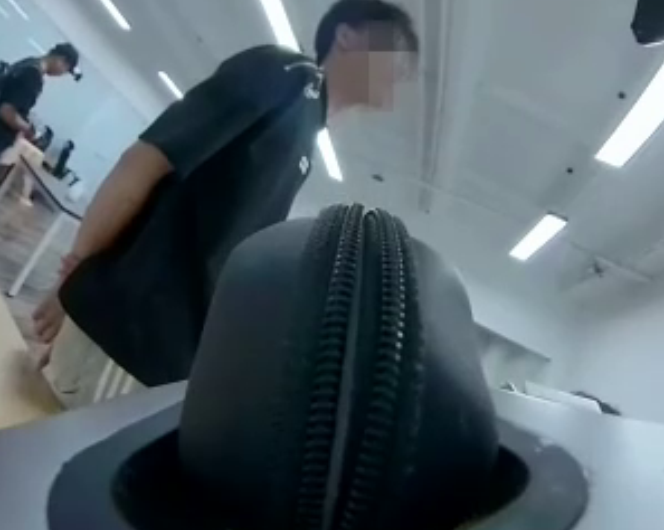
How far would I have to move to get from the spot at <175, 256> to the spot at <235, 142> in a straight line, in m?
Going straight from the spot at <175, 256> to the spot at <235, 142> covers 0.207 meters.
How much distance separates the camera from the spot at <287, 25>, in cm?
From where the picture was taken, the spot at <287, 25> is about 206.2 centimeters away.
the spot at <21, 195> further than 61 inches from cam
Yes
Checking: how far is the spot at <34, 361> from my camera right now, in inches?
The depth of the spot at <34, 361> is 19.5 inches.
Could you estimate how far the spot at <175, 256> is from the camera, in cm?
The distance from the camera to the spot at <175, 256> is 49.1 centimeters.
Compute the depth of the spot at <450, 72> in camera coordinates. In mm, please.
Relative to the camera, the spot at <450, 72> sits at a depth of 2409 millimeters.
